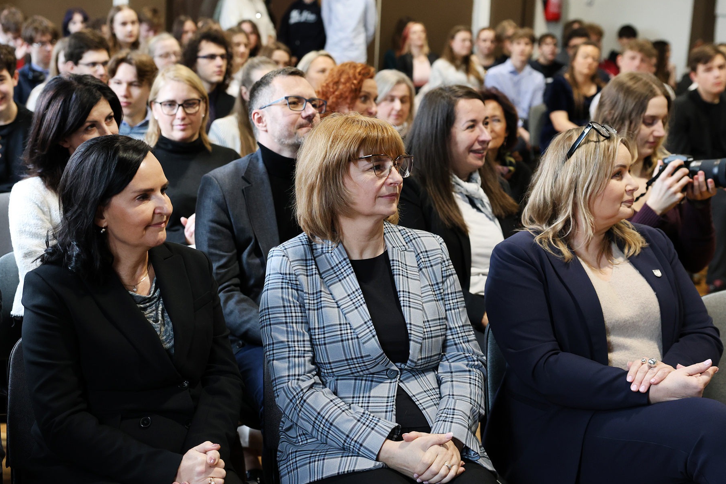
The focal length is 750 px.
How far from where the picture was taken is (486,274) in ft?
8.96

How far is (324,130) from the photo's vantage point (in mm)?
1902

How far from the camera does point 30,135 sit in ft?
7.45

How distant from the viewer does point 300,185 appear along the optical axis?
1912mm

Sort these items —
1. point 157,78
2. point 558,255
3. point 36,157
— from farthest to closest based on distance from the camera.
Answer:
point 157,78 → point 36,157 → point 558,255

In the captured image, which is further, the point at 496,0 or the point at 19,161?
the point at 496,0

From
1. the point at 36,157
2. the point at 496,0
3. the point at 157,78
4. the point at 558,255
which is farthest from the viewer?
the point at 496,0

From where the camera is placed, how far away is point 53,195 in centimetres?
227

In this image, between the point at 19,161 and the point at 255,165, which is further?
the point at 19,161

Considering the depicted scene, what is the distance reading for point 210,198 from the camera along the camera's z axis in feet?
7.82

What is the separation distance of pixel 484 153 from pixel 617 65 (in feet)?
23.9

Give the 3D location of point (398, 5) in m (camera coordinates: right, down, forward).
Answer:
(0.45, -2.99, 9.43)

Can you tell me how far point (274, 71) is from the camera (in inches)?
109

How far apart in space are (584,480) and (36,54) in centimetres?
497

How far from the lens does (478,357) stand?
6.16 ft

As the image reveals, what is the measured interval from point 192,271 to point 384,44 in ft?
26.5

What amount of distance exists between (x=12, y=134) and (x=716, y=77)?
4.10 metres

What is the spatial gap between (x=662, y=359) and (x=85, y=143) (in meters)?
1.49

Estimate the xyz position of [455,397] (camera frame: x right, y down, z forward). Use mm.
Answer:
(219, 370, 1781)

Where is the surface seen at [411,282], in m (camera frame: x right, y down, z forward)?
(0.12, 0.10, 1.86)

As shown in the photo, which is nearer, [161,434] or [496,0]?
[161,434]

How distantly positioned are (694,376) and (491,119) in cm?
174

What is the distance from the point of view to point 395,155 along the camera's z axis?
1899 mm
